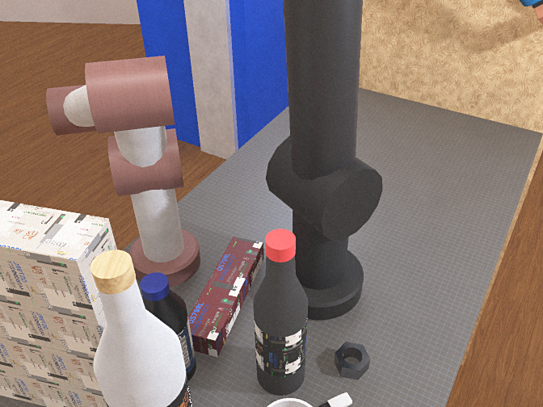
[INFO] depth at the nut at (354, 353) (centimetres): 67.6
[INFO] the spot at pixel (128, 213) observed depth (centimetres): 220.1
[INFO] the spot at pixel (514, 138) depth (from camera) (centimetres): 108.2
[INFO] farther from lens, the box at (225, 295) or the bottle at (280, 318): box
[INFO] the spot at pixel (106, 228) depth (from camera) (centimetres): 47.9
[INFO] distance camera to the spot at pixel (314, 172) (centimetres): 60.0
